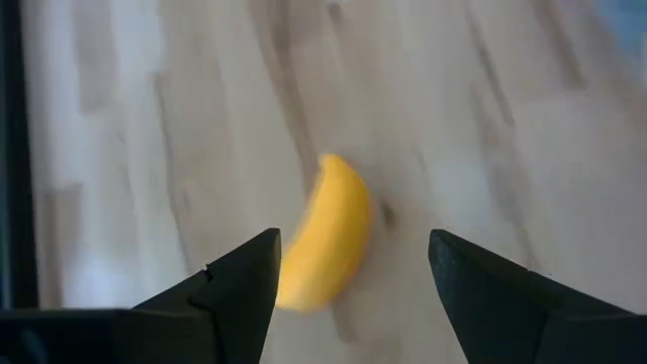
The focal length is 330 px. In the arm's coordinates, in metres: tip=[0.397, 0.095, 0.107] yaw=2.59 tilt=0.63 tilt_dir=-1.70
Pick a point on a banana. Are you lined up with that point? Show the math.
Banana: at (325, 256)
Where the gripper would land if it went straight down: (388, 250)
Error right in the picture ~ -0.029 m
Error up in the picture ~ -0.004 m
Picture right, in the arm's axes = (cos(yaw), sin(yaw)) = (cos(2.59), sin(2.59)) = (-0.852, 0.524)
Picture up, in the arm's axes = (-sin(yaw), cos(yaw)) = (-0.524, -0.852)
Move = error right * picture right + error up * picture up = -0.029 * (-0.852, 0.524) + (-0.004) * (-0.524, -0.852) = (0.027, -0.012) m
New position = tip + move = (0.397, 0.095) + (0.027, -0.012) = (0.424, 0.083) m
Distance to move = sqrt(0.027**2 + (-0.012)**2) = 0.030 m
Lined up (within 0.02 m)? 0.030 >= 0.02, so no
